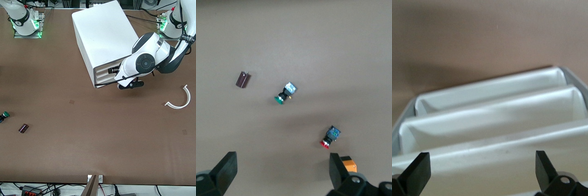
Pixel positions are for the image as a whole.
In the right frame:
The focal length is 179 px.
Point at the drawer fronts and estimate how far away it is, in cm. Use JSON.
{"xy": [494, 112], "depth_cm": 25.3}
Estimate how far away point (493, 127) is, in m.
0.260
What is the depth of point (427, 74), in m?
0.309
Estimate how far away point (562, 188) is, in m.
0.096
